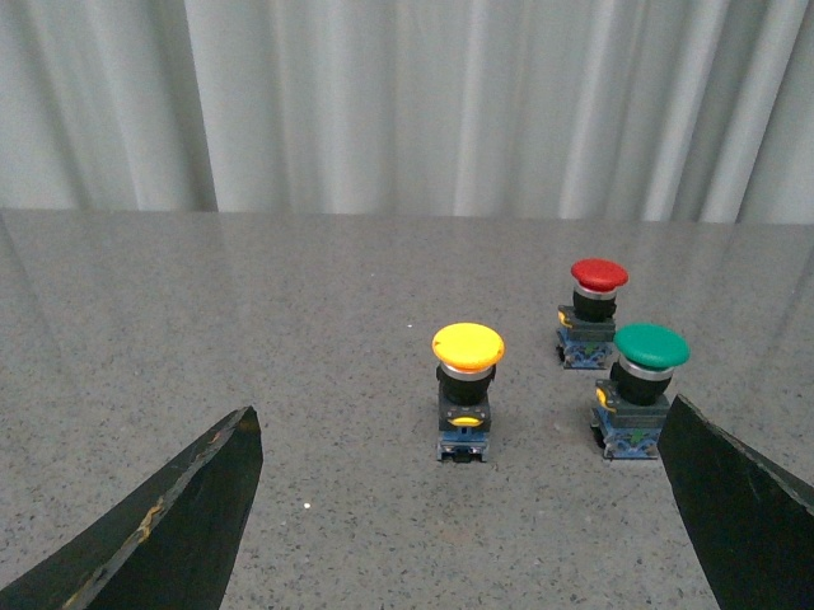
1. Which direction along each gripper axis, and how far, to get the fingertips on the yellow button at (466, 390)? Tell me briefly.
Go 0.8 inches right, 4.1 inches down and 5.3 inches forward.
